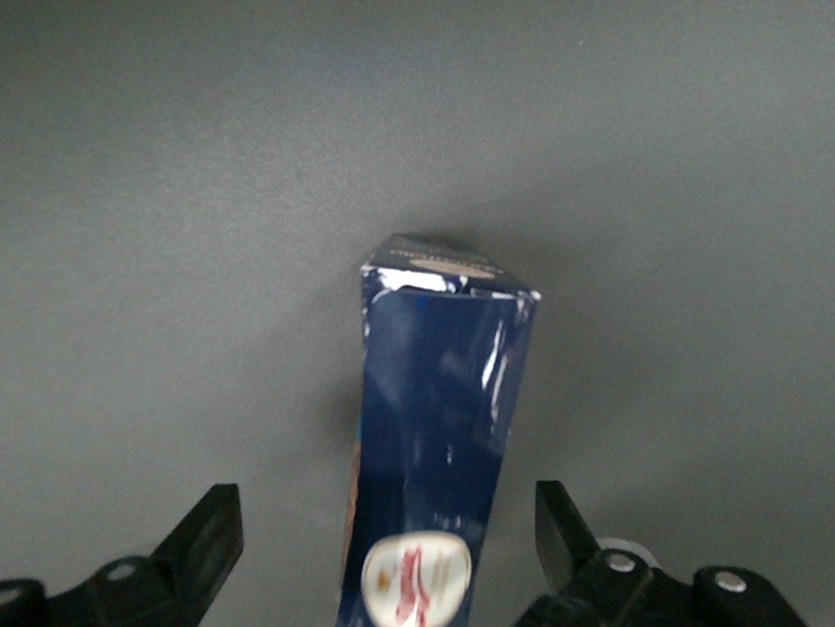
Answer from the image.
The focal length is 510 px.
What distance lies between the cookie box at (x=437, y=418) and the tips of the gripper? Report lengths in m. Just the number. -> 0.061
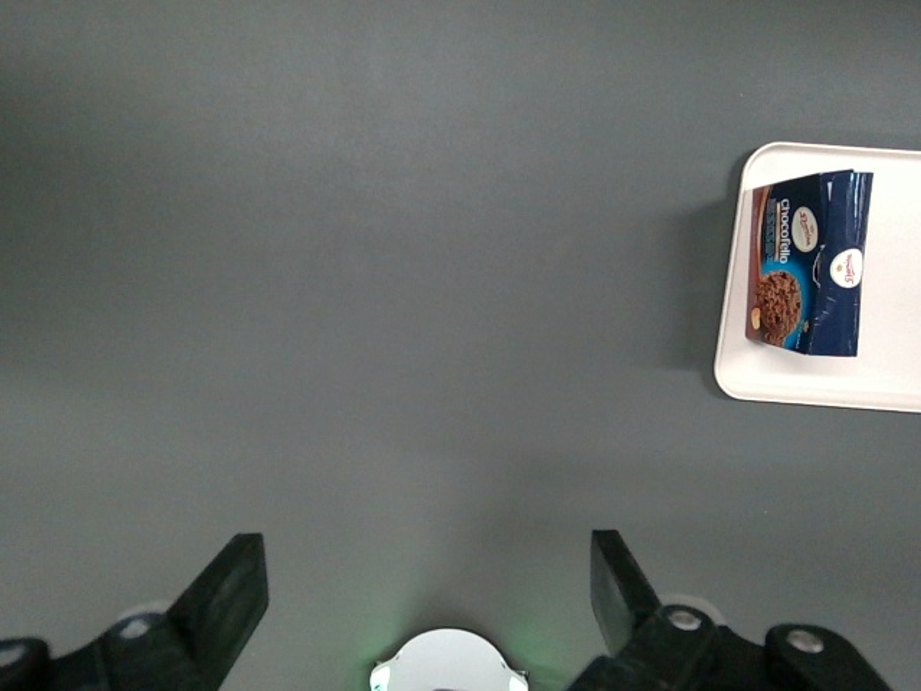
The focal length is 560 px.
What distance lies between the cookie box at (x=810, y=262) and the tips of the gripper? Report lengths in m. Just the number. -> 0.433
